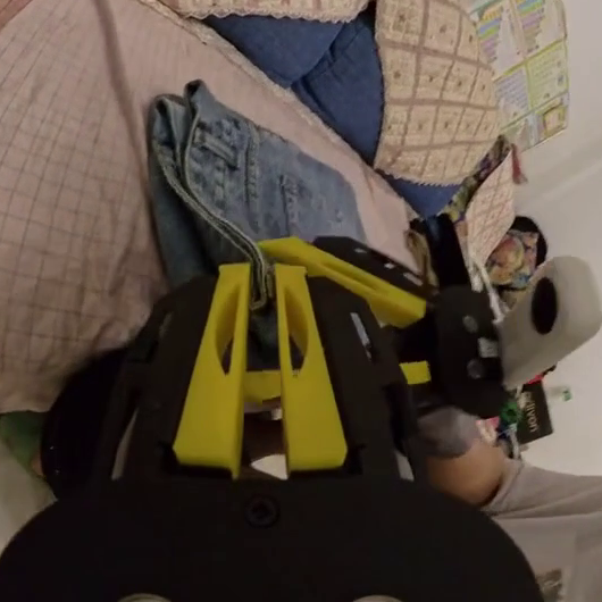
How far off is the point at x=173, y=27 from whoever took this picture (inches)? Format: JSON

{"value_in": 23.8}

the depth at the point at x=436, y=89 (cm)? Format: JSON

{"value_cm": 129.1}

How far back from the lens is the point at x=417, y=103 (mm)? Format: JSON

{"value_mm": 1307}

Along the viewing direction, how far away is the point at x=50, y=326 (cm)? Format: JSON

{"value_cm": 28.7}

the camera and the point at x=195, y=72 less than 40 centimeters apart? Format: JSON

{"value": false}

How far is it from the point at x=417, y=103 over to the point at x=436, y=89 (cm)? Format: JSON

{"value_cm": 14.8}

